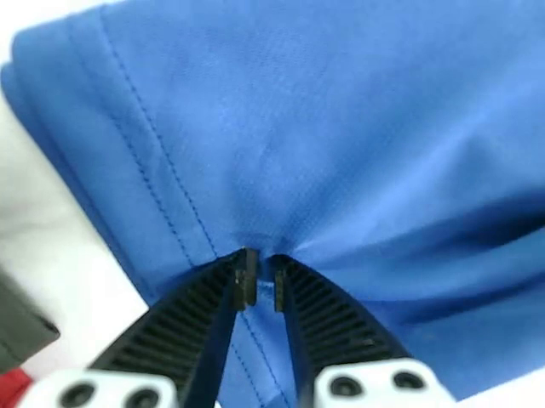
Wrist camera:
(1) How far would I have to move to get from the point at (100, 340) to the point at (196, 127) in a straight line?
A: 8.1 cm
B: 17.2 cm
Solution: A
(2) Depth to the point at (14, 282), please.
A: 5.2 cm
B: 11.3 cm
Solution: B
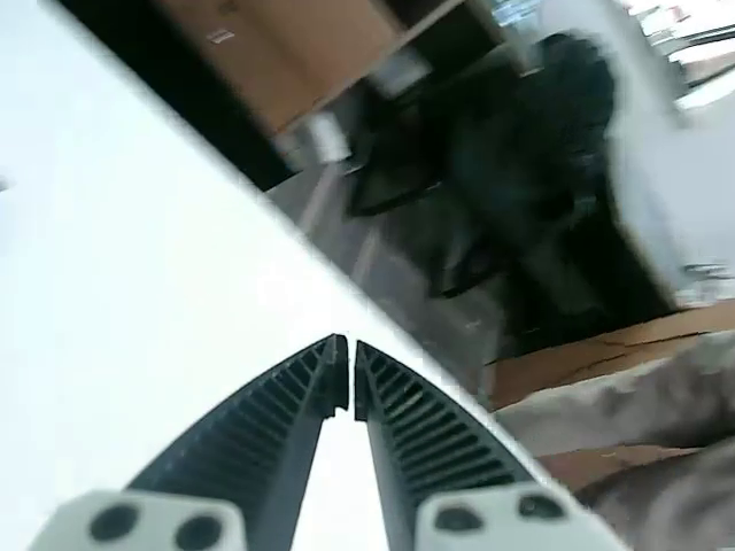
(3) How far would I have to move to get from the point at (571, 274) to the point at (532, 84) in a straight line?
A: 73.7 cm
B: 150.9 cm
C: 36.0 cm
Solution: A
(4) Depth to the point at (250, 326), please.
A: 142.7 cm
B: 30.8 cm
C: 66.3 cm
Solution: B
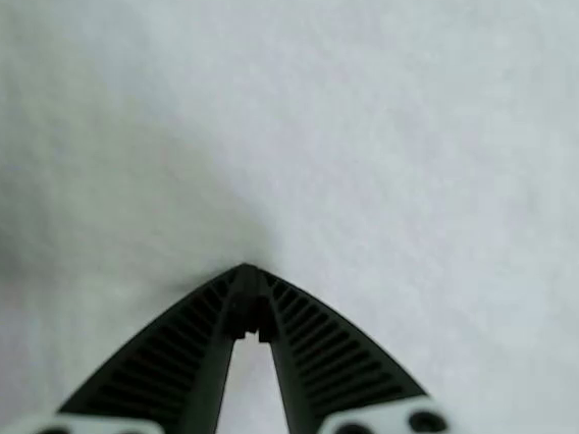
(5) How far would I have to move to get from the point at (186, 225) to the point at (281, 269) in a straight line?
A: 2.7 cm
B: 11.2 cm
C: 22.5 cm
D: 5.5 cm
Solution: A
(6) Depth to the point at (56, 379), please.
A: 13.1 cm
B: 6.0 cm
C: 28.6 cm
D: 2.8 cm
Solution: A
